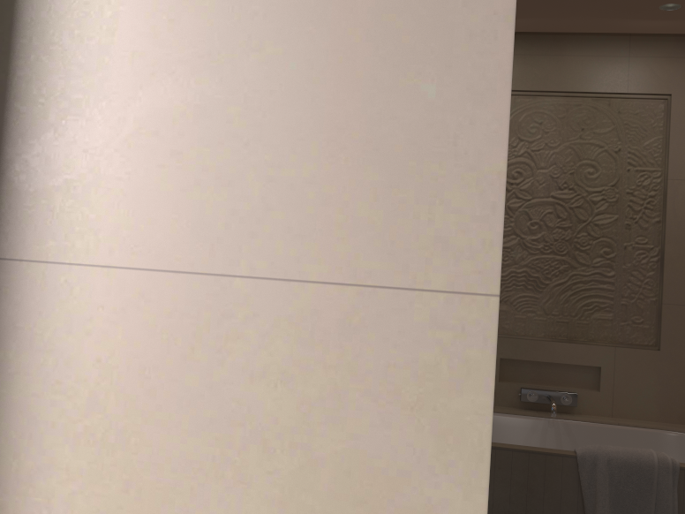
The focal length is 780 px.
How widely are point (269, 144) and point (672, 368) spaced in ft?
12.8

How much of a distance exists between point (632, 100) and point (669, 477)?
2025 mm

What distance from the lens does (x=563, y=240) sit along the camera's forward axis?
4.20 metres

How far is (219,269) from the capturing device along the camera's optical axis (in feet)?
2.09

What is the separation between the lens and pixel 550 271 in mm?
4203

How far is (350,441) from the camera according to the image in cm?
62

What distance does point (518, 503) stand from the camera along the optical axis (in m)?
3.14

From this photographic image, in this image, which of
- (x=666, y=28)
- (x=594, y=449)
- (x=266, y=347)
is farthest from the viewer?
(x=666, y=28)

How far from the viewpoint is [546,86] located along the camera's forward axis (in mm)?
4208

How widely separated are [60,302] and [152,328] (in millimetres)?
85

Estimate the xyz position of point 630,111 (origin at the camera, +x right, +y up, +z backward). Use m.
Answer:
(1.52, 0.77, -4.17)

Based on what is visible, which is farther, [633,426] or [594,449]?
[633,426]

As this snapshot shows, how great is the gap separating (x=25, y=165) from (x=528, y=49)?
154 inches

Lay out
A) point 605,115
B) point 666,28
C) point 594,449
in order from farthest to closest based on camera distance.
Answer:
1. point 605,115
2. point 666,28
3. point 594,449

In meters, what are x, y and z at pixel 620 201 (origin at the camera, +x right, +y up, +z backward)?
(1.45, 0.29, -4.17)

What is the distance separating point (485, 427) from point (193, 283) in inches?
10.1

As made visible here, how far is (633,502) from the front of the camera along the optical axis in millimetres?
3040

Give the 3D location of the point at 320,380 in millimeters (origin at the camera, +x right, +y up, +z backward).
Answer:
(-17, -97, -622)

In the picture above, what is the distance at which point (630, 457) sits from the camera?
10.0ft

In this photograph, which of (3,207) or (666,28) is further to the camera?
(666,28)

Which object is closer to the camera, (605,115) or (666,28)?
(666,28)

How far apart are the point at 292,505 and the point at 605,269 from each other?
382 cm

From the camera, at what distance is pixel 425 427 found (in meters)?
0.61
